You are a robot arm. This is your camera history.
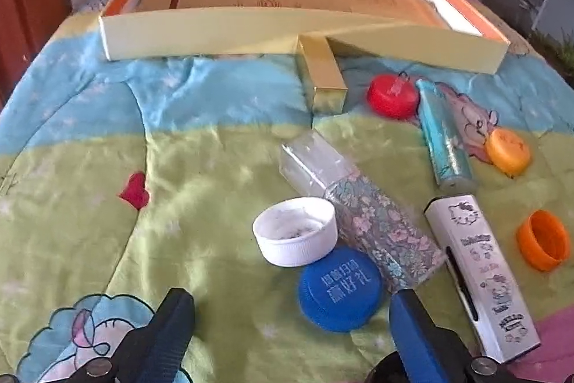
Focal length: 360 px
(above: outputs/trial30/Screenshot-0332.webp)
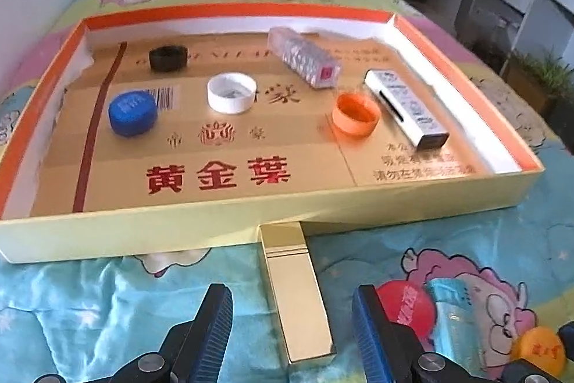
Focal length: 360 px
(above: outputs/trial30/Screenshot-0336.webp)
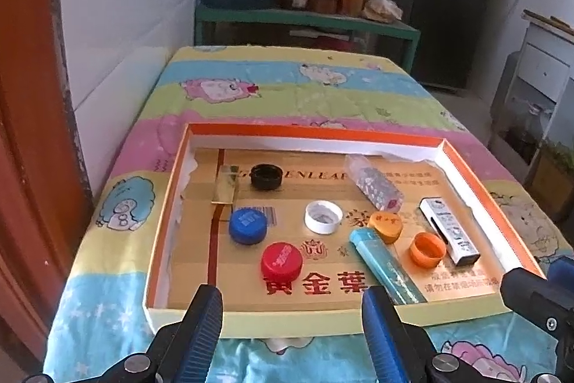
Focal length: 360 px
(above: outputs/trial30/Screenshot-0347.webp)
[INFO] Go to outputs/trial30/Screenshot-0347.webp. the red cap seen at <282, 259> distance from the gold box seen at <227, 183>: 10.2 cm.
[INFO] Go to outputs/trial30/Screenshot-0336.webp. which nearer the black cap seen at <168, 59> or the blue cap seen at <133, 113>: The blue cap.
